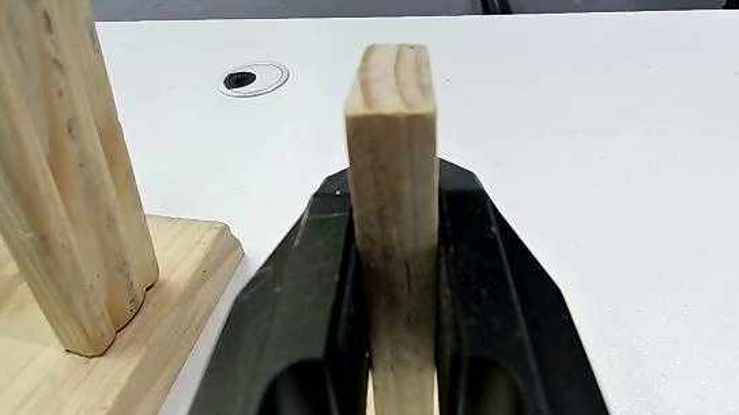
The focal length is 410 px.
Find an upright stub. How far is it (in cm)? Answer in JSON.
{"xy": [393, 116], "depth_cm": 5.8}
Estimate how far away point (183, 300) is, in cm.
17.2
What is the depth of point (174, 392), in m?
0.169
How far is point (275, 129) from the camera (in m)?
0.306
